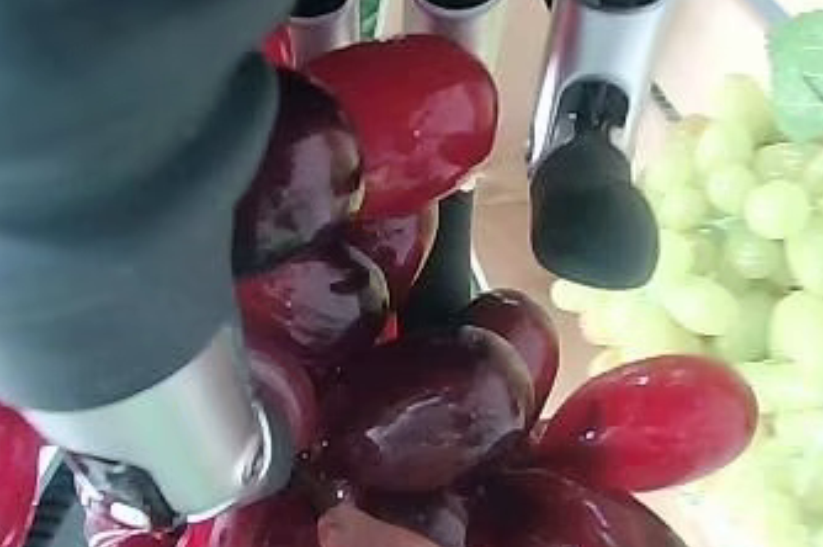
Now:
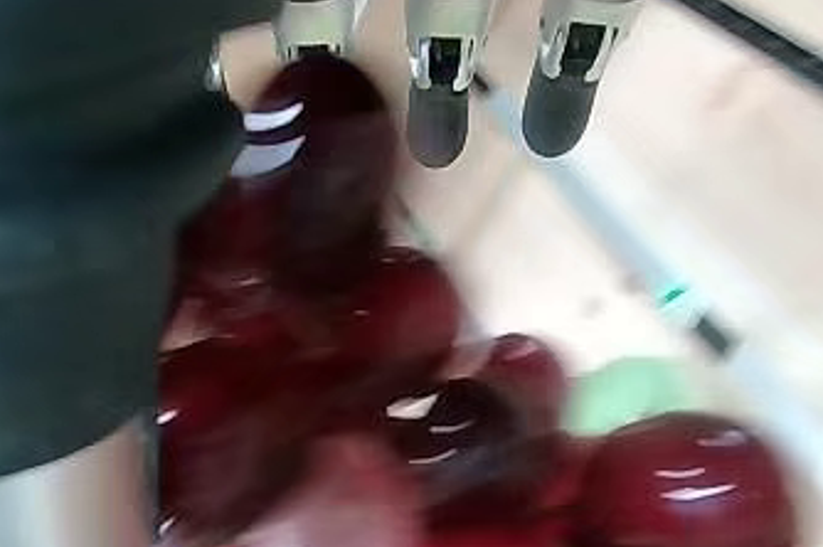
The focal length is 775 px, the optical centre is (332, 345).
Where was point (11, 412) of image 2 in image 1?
on the gripper
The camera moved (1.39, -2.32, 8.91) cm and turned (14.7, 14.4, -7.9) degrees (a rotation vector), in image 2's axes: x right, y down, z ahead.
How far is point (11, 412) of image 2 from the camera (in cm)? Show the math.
In image 1: it moves with the camera, so can't triangulate
Depth ≈ 6.6 cm
